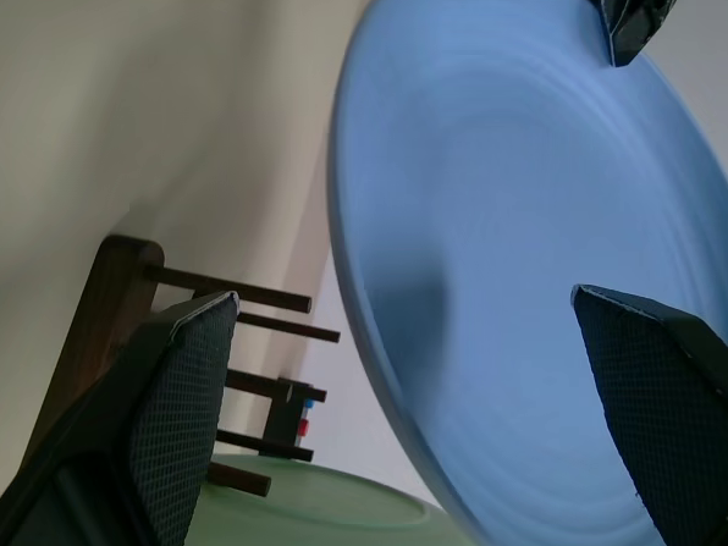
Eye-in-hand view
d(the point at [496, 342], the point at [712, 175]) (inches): 6
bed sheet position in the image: Can't see any bed sheet.
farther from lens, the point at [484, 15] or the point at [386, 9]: point at [484, 15]
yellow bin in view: No.
